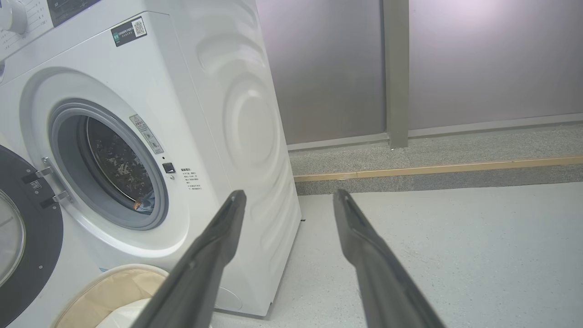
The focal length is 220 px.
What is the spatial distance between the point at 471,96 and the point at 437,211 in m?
0.650

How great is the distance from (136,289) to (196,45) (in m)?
0.691

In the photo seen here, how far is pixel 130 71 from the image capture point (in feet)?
1.169

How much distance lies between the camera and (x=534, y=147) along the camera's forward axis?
898 mm

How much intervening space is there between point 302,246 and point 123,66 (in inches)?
28.88

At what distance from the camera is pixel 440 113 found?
3.745ft

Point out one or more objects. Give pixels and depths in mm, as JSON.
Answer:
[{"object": "grey metal post", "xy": [396, 68], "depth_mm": 1044}, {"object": "QR-code sticker", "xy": [130, 31], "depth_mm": 327}, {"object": "white washing machine", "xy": [245, 113], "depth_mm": 553}, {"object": "door", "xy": [41, 237], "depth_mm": 522}]

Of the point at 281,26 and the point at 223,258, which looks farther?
the point at 281,26

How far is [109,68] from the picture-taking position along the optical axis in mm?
363

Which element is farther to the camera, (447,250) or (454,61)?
(454,61)

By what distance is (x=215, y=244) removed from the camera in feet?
0.274

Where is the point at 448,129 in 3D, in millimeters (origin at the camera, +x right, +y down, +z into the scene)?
(827, -172, 1152)

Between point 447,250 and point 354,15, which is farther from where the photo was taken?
point 354,15

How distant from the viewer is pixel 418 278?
62.6 cm

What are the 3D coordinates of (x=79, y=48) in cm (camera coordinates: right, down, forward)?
(-35.9, -19.5, 36.3)

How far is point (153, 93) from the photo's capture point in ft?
1.192

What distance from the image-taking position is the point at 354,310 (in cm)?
58.6

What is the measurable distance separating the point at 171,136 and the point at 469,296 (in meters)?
0.792
